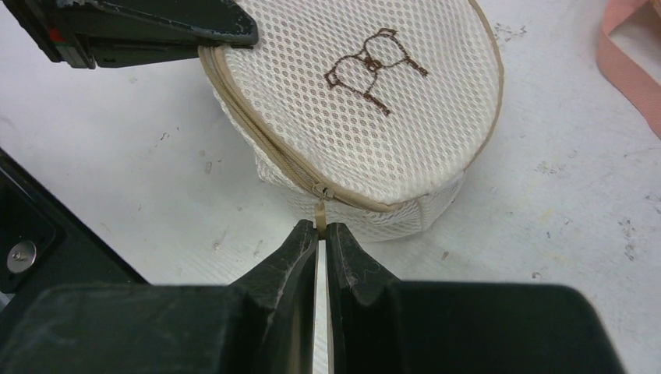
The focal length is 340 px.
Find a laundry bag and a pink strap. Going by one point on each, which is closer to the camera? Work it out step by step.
Laundry bag: at (358, 97), depth ≈ 16.9 cm
Pink strap: at (630, 78), depth ≈ 25.6 cm
Comparison: 16.9 < 25.6
Closer to the camera: laundry bag
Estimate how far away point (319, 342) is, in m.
0.248
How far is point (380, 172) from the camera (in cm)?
15.5
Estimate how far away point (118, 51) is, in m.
0.166
